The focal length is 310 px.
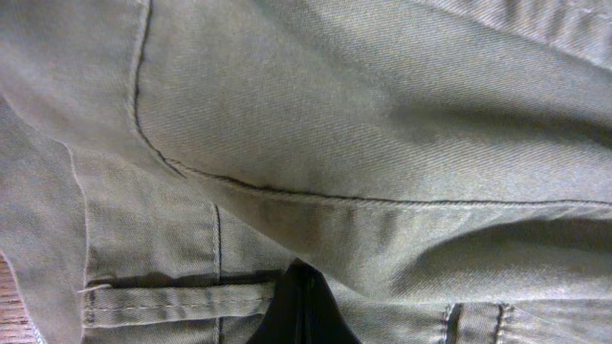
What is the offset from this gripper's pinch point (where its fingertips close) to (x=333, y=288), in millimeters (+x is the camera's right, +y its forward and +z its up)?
(10, 15, -7)

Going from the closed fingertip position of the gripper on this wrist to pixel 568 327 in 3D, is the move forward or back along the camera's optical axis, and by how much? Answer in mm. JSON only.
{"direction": "forward", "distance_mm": 27}

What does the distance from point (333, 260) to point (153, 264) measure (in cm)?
5.9

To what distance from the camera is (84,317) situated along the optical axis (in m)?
0.098

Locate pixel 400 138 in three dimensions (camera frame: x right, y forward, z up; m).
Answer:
(0.029, 0.098, 0.011)

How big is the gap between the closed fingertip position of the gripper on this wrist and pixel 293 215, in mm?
21

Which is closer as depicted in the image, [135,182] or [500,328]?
[135,182]

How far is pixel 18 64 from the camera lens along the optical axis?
8.5cm

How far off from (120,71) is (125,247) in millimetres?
55

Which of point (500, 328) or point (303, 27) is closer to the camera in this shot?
point (303, 27)

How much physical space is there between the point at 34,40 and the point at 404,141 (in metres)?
0.109

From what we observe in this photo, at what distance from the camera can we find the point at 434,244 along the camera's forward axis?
0.109 m

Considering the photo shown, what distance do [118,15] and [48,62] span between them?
0.023 meters

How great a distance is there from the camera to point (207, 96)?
9.0 cm

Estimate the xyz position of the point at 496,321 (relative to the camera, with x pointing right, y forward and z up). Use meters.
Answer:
(0.073, 0.119, -0.058)

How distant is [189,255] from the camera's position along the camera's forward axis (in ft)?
0.335

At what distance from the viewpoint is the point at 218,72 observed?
0.090 m

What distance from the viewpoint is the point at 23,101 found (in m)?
0.088

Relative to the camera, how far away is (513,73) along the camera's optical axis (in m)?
0.107

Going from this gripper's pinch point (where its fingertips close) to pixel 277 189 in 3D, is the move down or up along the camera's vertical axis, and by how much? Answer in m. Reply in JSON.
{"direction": "up", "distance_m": 0.028}

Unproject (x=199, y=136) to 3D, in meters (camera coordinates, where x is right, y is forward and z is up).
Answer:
(-0.031, 0.091, 0.011)

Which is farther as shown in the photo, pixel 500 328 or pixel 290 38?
pixel 500 328

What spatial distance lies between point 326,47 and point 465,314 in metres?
0.110

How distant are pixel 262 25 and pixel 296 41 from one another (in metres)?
0.011

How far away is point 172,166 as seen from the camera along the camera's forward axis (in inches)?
3.69
